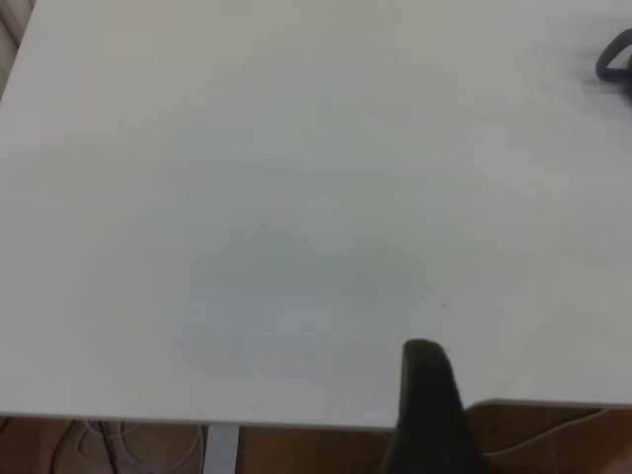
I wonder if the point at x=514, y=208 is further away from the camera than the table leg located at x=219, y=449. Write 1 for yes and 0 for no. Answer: 0
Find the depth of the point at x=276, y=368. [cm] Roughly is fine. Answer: About 46 cm.
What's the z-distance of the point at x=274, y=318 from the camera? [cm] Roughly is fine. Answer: It's about 48 cm away.
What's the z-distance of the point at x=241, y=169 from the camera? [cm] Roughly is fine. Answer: 54 cm.
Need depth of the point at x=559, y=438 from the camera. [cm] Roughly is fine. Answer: Somewhere near 114 cm.
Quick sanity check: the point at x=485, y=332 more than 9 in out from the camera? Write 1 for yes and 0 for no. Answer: 1
